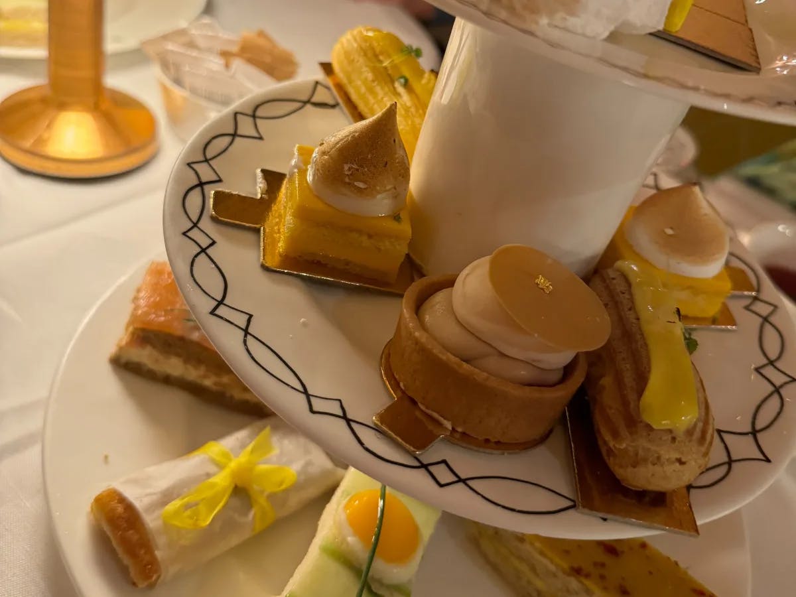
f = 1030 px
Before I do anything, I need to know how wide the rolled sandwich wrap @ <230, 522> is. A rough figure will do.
37 mm
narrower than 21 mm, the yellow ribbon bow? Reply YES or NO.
NO
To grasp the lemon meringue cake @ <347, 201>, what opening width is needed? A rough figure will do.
44 mm
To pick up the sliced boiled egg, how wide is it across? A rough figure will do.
36 mm
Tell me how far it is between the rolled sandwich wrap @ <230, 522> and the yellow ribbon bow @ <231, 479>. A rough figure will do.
17 mm
